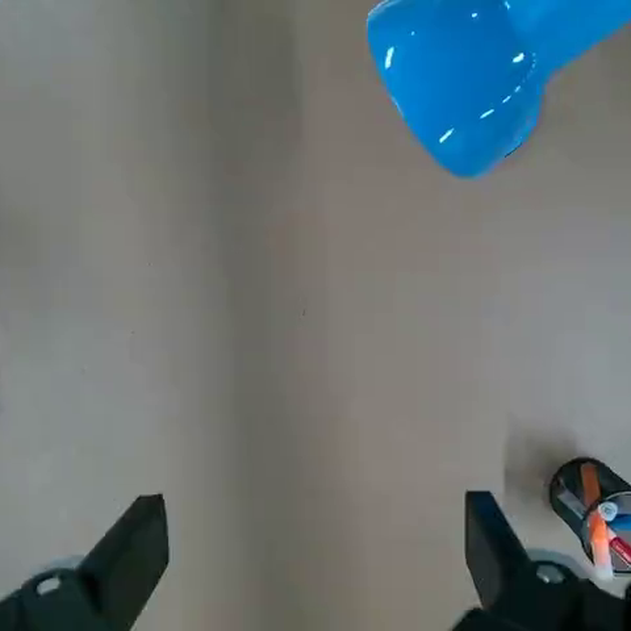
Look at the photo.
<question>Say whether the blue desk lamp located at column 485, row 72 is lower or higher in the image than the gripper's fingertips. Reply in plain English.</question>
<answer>In the image, the blue desk lamp located at column 485, row 72 appears higher than the gripper's fingertips.</answer>
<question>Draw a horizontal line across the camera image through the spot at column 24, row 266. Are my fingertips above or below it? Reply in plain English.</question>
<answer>The fingertips appear below the spot at column 24, row 266 in the camera image.</answer>
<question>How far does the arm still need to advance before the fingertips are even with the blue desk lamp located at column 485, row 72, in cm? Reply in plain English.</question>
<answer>Looking down the gripper's axis, the fingertips are behind the blue desk lamp located at column 485, row 72 by 12 cm.</answer>
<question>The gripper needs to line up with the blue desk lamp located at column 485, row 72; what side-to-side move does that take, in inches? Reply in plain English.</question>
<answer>Taken left-right from the claw, the blue desk lamp located at column 485, row 72 is located 3 in to the right.</answer>
